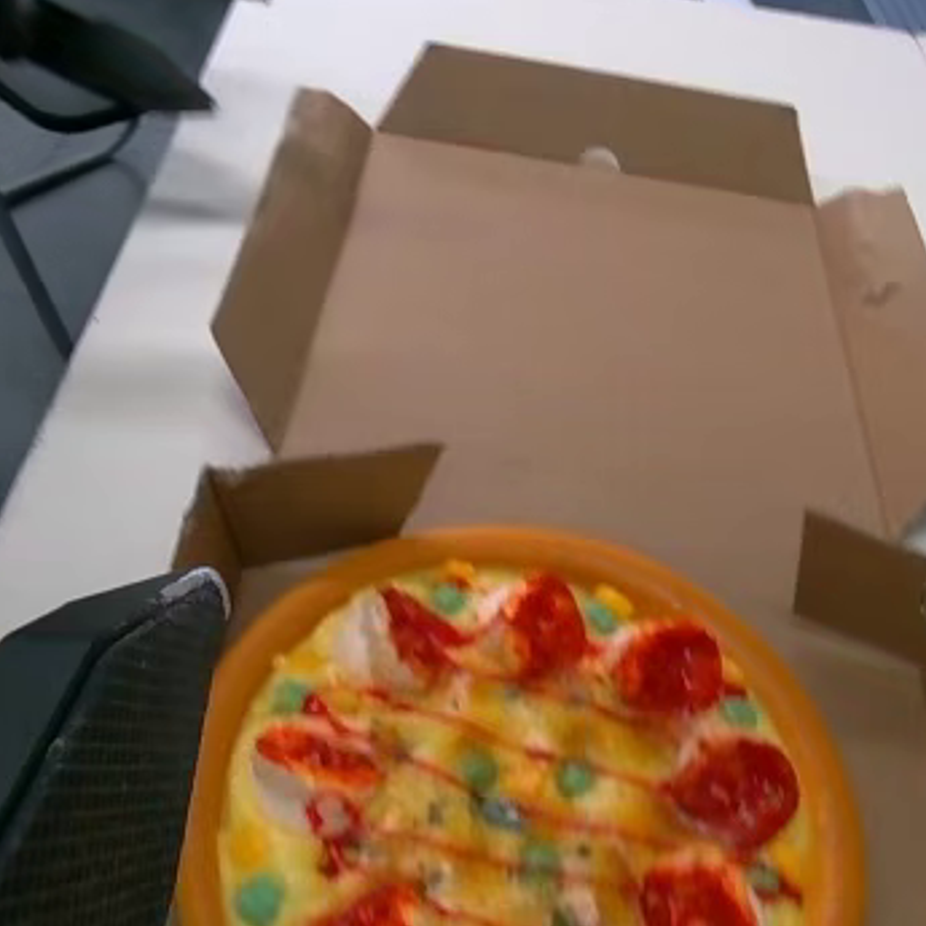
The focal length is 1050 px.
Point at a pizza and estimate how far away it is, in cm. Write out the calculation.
Pixel: (519, 825)
Endpoints: (219, 862), (824, 820)
Span in pixels = √((824 - 219)² + (862 - 820)²) = 606 px
Actual span ≈ 14.8 cm
Depth = focal length × actual span / span in pixels = 1050 × 14.8 / 606 = 25.6 cm
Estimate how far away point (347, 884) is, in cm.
23.8
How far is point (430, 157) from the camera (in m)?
0.479
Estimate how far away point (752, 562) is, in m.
0.341
